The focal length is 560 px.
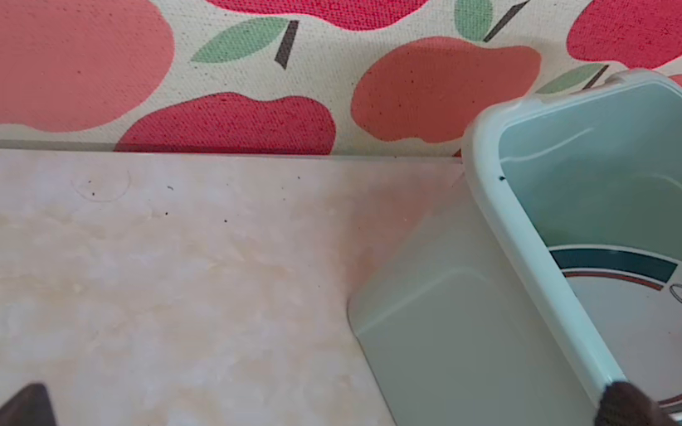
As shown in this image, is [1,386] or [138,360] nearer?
[1,386]

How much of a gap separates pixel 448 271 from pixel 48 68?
26.3 centimetres

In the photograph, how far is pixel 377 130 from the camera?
0.51m

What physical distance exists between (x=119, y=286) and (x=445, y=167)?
1.025ft

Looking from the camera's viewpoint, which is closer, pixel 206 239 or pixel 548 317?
pixel 548 317

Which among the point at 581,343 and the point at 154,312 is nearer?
the point at 581,343

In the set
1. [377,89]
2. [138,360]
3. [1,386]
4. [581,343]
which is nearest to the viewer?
[581,343]

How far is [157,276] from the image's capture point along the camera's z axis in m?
0.37

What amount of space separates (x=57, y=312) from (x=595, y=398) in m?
0.28

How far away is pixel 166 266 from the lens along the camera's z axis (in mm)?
378

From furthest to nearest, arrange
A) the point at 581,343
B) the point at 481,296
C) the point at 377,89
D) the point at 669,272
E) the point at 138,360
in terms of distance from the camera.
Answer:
the point at 377,89
the point at 669,272
the point at 138,360
the point at 481,296
the point at 581,343

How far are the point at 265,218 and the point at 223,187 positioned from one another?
38mm

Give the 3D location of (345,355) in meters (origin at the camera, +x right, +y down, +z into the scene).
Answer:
(0.002, 0.087, 0.412)

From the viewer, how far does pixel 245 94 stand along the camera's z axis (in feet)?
1.34

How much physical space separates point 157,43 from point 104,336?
167 mm

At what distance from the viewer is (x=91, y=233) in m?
0.36

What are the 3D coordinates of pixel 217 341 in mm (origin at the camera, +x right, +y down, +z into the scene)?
(-79, 72, 374)

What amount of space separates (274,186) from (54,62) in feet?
0.59

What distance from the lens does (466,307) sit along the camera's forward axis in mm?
302

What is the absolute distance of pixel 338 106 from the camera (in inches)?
18.02

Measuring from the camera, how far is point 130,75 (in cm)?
35.5

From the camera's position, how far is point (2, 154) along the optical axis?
0.36 meters

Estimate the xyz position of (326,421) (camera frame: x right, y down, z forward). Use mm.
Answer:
(-10, 119, 386)
